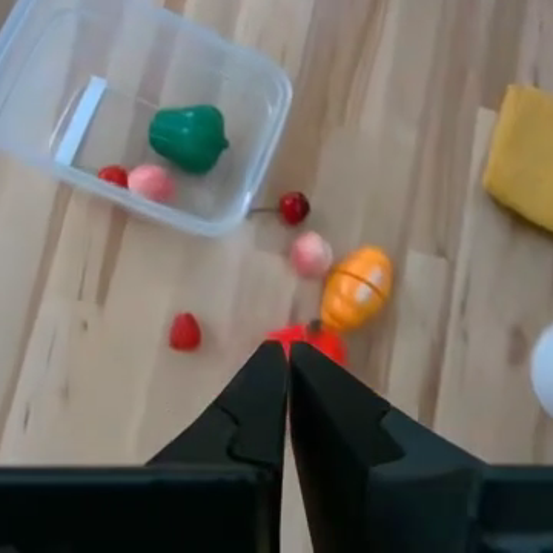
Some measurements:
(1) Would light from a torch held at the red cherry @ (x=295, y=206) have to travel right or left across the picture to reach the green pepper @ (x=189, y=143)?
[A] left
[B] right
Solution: A
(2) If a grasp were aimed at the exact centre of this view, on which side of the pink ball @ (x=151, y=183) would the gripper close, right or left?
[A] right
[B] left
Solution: A
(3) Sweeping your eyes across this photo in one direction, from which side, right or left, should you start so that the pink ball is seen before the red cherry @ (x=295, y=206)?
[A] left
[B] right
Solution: A
